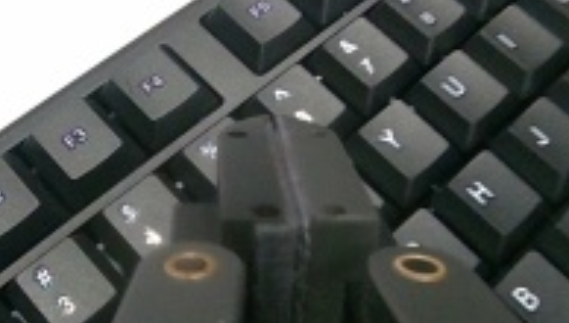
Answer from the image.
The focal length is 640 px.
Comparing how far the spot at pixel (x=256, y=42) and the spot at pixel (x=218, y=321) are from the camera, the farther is the spot at pixel (x=256, y=42).
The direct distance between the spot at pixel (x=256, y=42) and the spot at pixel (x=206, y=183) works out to 3.4 centimeters.
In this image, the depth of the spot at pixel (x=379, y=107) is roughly 13.3 centimeters.
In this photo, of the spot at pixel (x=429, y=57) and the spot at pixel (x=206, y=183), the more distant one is the spot at pixel (x=429, y=57).
